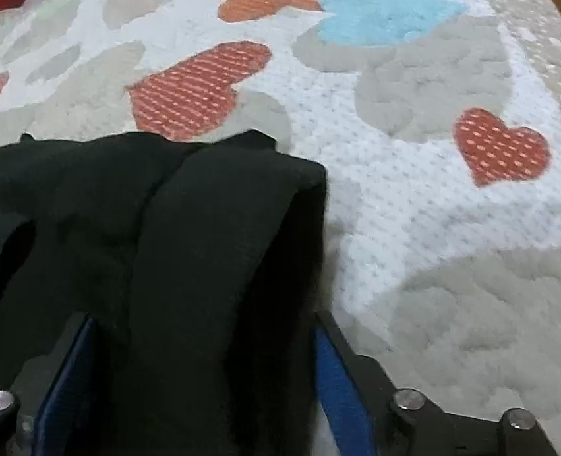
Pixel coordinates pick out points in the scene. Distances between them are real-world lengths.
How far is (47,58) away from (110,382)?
368mm

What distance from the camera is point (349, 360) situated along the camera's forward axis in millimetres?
96

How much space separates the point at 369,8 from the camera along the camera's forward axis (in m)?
0.22

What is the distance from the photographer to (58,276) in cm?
11.9

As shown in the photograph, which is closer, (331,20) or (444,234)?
(444,234)

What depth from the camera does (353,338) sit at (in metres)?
0.12

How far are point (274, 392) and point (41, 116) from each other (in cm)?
27.0

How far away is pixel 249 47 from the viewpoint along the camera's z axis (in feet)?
0.76

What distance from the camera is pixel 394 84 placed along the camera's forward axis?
18.5cm

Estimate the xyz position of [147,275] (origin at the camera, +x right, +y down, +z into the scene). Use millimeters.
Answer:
(-36, 13, 106)

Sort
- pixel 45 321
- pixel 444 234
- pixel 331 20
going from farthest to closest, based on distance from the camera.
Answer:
pixel 331 20 > pixel 444 234 > pixel 45 321

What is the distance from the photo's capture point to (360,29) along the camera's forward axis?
214 millimetres

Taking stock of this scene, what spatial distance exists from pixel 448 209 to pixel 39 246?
0.15m

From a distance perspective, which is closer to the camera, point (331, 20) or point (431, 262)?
point (431, 262)

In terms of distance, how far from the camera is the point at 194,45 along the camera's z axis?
0.25 metres

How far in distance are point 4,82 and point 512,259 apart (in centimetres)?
45.9

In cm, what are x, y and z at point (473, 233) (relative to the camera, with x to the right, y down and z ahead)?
(7.0, 0.2, 13.5)
